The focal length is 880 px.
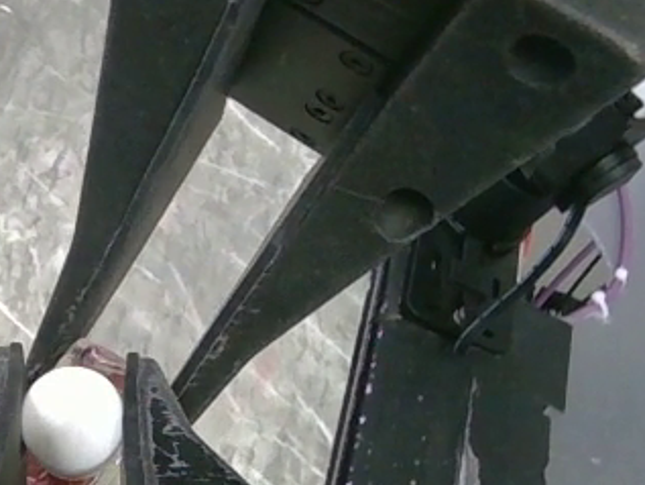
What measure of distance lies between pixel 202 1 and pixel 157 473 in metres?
0.067

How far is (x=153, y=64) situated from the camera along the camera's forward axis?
0.132 m

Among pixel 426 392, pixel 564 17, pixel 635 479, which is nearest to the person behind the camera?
pixel 564 17

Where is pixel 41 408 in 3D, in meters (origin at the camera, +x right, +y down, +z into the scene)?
(-0.040, 0.024, 0.120)

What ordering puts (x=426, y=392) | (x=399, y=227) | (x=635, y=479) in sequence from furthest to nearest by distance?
(x=635, y=479) > (x=426, y=392) > (x=399, y=227)

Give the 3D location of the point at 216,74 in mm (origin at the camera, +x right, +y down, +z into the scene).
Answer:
(-17, -27, 140)

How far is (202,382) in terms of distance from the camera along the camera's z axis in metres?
0.157

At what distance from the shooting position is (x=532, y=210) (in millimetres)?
564

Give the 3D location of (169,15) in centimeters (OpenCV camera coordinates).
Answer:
(-2.2, -3.3, 12.6)

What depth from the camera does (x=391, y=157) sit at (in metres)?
0.130

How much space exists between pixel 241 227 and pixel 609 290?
25.8 centimetres

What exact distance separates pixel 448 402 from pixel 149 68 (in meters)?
0.425

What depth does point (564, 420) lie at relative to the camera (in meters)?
0.560

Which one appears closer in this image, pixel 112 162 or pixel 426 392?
pixel 112 162

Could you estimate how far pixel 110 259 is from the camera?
0.497 feet

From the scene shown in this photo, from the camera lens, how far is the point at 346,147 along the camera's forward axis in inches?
5.40

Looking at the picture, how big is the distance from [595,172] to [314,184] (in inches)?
15.44

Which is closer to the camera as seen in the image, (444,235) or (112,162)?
(112,162)

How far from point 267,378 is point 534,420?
0.540 feet

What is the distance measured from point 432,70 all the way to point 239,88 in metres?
0.080

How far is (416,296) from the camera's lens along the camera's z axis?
551 millimetres

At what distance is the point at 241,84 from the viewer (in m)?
0.189

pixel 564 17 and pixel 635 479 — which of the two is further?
pixel 635 479
